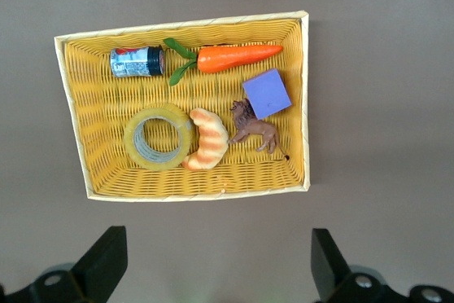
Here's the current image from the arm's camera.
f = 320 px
Q1. Looking at this photo's reflection in a mirror, which side of the picture is the tape at (151, 160) on, right or left?
A1. right

Q2. If the tape at (151, 160) were laid flat and centered on top of the yellow basket at (104, 101), would it overhang the edges?
A2. no

Q3. The left gripper takes the tape at (151, 160) and the right gripper takes the yellow basket at (104, 101), both held across their width. Which gripper is opened further, left arm or right arm?
A3. right arm

